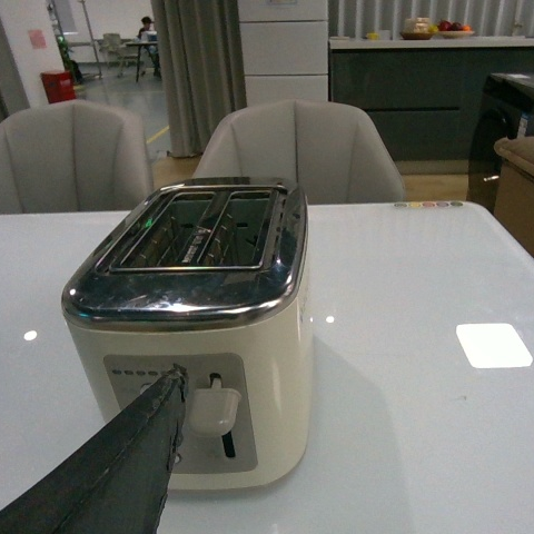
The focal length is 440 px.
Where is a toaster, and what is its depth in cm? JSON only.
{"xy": [195, 286], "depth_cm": 26.8}
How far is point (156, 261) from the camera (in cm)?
33.8
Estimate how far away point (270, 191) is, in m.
0.417
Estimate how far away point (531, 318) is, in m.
0.552
